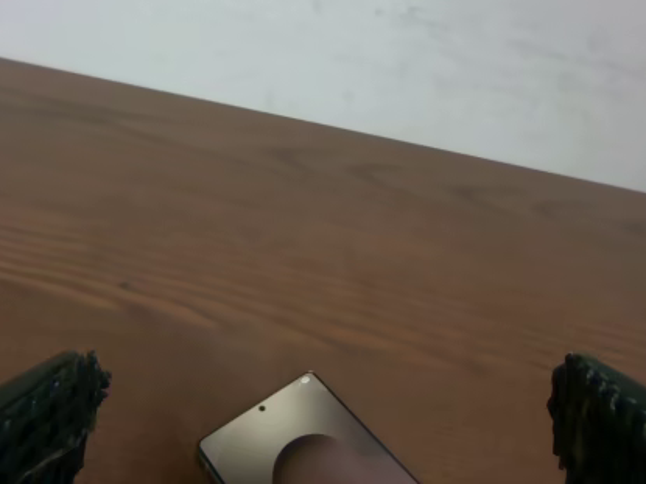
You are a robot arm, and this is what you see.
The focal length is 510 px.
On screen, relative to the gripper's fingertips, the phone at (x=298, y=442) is lower.
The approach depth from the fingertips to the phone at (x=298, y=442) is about 4in.
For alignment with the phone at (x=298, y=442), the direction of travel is left.
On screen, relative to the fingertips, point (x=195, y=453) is lower.
